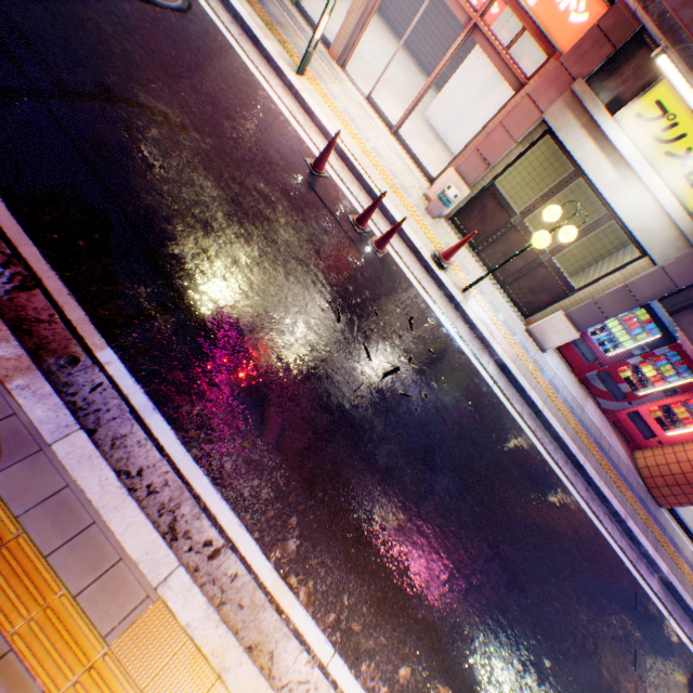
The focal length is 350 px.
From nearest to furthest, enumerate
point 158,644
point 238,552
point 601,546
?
point 158,644, point 238,552, point 601,546

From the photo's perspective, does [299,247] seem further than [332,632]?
Yes

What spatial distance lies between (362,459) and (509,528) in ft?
9.41

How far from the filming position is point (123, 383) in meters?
3.34

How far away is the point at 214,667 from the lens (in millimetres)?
2666

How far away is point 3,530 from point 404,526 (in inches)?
150

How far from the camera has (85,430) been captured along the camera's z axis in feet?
9.37

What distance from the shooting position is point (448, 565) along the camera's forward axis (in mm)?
4484

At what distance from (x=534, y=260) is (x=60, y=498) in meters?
8.64

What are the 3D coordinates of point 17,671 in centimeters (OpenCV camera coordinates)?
(-205, 202, 216)

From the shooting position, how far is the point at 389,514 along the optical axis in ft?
14.2

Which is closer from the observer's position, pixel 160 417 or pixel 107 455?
pixel 107 455

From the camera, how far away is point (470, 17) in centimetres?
690

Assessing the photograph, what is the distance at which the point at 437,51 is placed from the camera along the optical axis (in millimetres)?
12195

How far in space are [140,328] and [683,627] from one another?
11.1 metres

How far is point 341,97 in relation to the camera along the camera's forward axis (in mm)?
8141

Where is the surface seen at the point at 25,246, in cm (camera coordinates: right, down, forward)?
(-313, -98, 338)

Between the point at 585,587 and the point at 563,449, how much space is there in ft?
7.78

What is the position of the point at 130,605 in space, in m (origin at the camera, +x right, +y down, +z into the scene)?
(-1.59, 1.91, 2.56)

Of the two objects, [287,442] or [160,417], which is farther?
[287,442]

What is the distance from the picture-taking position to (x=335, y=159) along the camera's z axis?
718 centimetres

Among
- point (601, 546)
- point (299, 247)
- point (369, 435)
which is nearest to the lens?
point (369, 435)

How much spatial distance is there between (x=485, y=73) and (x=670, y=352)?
27.4 ft
